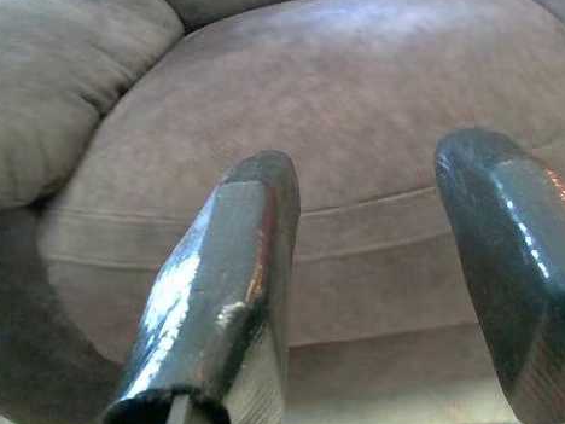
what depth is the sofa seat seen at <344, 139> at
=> 39.5 centimeters
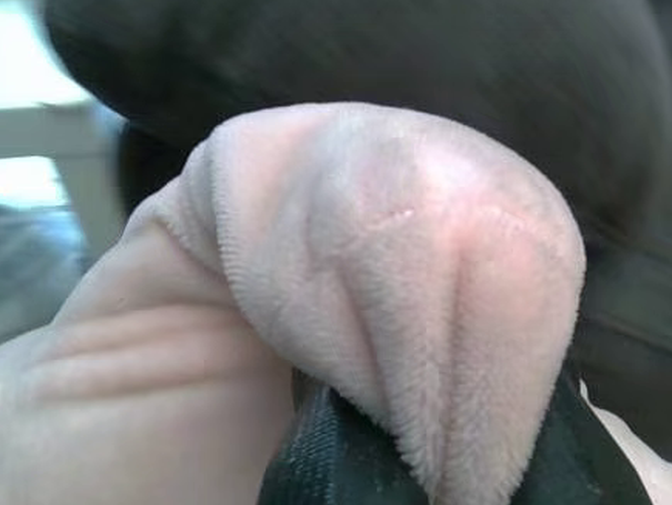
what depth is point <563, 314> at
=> 6.1 centimeters
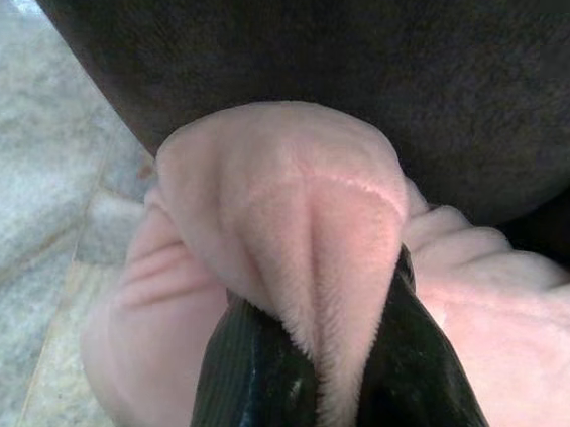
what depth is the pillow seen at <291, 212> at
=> 5.8 centimeters
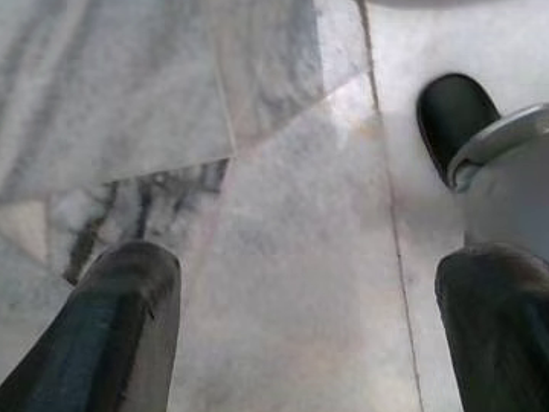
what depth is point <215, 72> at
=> 59.9 centimeters
